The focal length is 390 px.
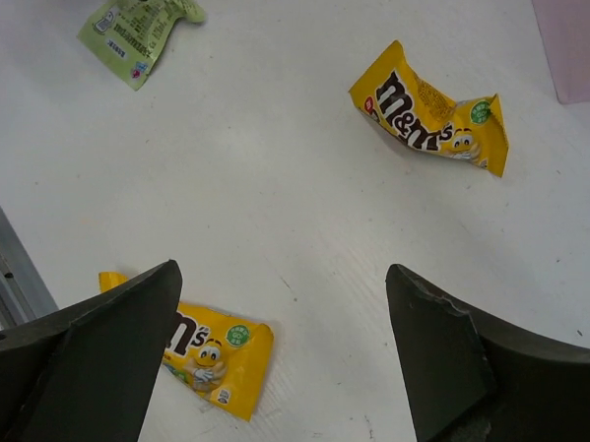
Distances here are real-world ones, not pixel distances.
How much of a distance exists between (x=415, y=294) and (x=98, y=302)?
0.089 meters

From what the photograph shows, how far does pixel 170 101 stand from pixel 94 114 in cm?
7.1

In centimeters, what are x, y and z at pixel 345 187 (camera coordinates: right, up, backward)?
(4.0, 2.6, -30.5)

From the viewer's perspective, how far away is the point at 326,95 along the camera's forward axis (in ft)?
1.069

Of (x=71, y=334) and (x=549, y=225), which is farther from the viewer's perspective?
(x=549, y=225)

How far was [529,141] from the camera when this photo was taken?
30.0 centimetres

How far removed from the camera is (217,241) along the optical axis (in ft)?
1.001

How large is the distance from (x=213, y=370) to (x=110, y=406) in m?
0.179

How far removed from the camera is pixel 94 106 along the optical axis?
0.346 m

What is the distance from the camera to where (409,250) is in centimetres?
28.9

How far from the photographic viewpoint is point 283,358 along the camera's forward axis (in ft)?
0.915

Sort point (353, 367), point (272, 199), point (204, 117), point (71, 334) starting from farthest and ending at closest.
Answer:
point (204, 117)
point (272, 199)
point (353, 367)
point (71, 334)

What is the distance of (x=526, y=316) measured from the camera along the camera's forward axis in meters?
0.269

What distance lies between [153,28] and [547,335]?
15.57 inches

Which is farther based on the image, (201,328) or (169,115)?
(169,115)

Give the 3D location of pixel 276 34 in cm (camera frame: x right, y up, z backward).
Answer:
(-1.7, 16.5, -34.5)

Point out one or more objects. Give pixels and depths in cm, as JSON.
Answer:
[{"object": "worktop", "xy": [308, 215], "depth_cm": 30.3}]

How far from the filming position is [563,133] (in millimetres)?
299
